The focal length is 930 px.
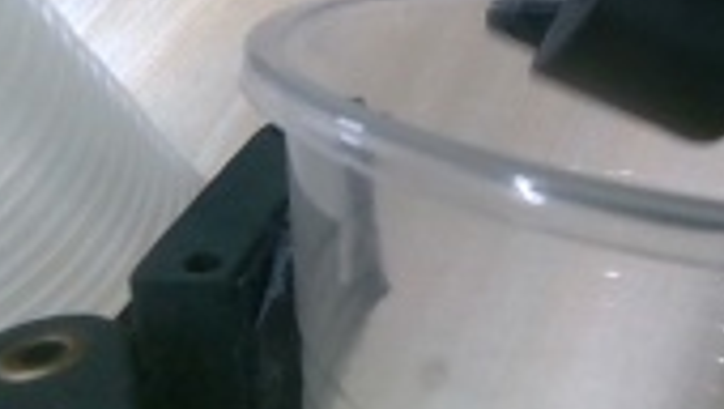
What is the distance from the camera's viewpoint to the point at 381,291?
0.066 metres

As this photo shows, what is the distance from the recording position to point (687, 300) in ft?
0.177

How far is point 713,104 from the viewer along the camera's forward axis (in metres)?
0.092

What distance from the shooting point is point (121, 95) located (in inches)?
7.84

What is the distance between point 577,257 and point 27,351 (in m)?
0.042

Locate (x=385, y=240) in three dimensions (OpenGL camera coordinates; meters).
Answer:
(0.002, -0.002, -0.063)

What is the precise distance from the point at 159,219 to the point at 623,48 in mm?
130

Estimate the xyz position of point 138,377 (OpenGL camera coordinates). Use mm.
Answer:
(-15, -12, -73)

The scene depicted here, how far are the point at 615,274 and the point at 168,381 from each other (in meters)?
0.038

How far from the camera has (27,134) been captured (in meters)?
0.170

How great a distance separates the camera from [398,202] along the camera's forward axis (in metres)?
0.061

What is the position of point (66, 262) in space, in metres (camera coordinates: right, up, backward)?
(-0.051, -0.009, -0.181)

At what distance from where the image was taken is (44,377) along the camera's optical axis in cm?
7.1

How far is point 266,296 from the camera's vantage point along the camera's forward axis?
78mm

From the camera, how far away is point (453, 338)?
0.063m
